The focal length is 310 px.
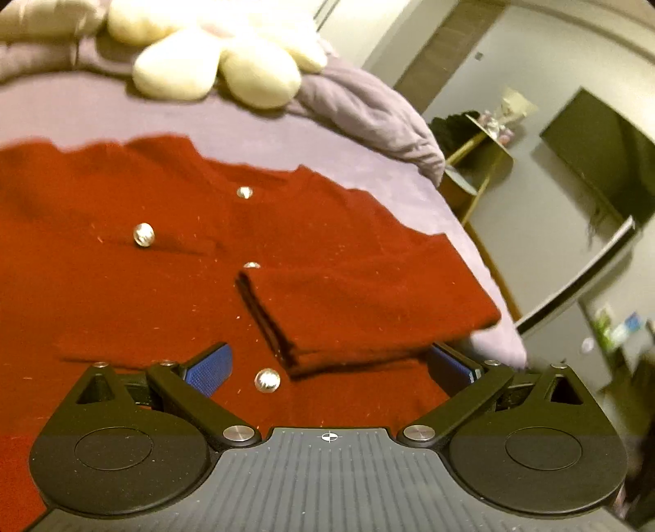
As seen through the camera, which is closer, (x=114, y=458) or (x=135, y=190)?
(x=114, y=458)

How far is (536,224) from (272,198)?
1.946 meters

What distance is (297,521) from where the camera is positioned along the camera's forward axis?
37mm

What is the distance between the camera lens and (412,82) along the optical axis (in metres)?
3.119

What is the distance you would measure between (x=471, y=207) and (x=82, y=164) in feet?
7.657

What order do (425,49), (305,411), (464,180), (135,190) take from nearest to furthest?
(305,411)
(135,190)
(464,180)
(425,49)

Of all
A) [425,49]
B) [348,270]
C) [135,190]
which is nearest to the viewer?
[135,190]

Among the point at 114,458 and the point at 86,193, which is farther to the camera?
the point at 86,193

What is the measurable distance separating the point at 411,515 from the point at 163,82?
1.989ft

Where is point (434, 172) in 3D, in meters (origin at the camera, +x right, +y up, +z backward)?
(0.305, 0.284, -0.811)

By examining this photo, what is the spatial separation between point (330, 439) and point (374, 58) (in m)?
2.441

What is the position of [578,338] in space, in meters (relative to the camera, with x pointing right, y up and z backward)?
(1.047, -0.280, -0.934)

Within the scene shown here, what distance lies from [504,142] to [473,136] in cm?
26.4

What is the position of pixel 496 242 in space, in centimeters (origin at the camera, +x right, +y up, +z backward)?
(119.9, 20.3, -193.3)

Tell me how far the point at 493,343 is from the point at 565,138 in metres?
1.884

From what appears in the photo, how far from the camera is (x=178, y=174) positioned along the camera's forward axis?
307 millimetres

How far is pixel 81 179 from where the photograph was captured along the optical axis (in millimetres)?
231

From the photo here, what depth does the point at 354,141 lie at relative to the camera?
69.0 centimetres

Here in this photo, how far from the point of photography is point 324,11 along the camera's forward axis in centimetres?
147.2

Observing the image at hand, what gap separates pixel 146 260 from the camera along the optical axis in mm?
222

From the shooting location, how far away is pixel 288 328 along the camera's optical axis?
0.789 ft

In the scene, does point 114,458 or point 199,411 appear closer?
point 114,458

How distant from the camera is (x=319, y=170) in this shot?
0.511 meters
